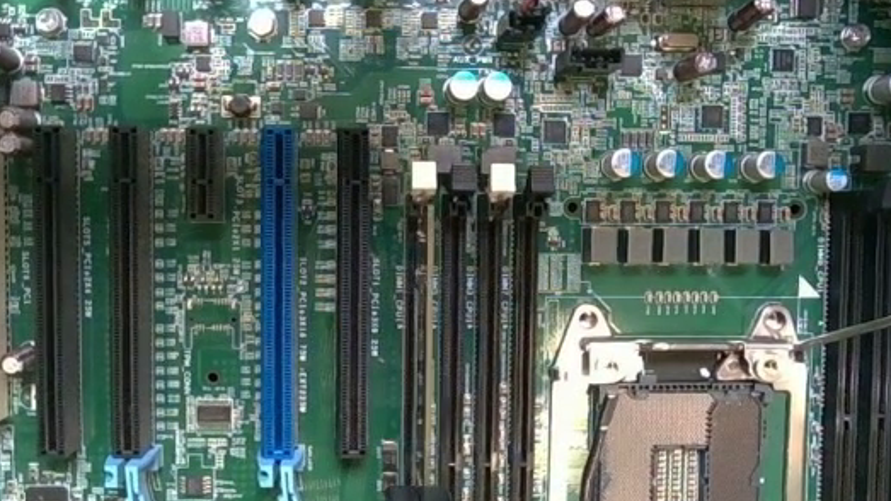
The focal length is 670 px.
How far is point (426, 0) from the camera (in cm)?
19.1
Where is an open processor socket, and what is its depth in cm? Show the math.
Pixel: (677, 467)
Edges: (551, 463), (805, 465)
Span in pixels = √((805 − 551)² + (465 − 463)²) = 254 px
Physical span ≈ 7.8 cm
Depth = focal length × physical span / span in pixels = 670 × 7.8 / 254 = 20.6 cm
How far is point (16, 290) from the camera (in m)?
0.19
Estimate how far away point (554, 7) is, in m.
0.19
